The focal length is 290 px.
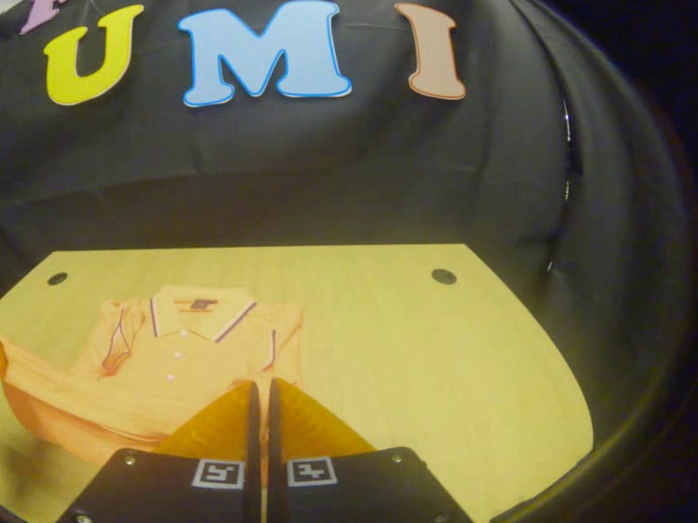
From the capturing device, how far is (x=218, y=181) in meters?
0.541

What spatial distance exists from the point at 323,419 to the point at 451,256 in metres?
0.608

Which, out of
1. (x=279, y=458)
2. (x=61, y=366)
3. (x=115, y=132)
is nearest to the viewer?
(x=279, y=458)

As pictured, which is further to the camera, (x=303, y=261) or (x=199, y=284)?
(x=303, y=261)

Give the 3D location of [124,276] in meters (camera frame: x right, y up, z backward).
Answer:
(-0.444, -0.036, -0.447)

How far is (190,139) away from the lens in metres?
0.482

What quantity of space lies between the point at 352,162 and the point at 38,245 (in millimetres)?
949

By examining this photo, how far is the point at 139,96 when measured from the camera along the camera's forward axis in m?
0.395

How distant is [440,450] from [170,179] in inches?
28.33

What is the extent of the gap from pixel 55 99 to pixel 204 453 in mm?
854

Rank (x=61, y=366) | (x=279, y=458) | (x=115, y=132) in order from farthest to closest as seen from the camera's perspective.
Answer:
(x=115, y=132) > (x=61, y=366) > (x=279, y=458)

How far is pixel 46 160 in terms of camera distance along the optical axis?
0.375 meters

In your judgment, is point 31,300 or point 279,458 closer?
point 279,458

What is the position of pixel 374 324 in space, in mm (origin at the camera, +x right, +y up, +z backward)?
(43, -107, -432)

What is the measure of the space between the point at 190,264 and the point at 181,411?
0.371 m

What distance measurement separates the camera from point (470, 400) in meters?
0.312

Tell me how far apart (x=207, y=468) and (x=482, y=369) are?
401mm

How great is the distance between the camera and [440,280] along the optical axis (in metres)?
0.557

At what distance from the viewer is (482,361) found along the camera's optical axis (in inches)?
14.71

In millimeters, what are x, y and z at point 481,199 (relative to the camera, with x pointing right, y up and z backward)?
(344, 167, -652)

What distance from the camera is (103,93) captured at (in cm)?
35.1

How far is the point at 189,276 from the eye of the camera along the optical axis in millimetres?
483
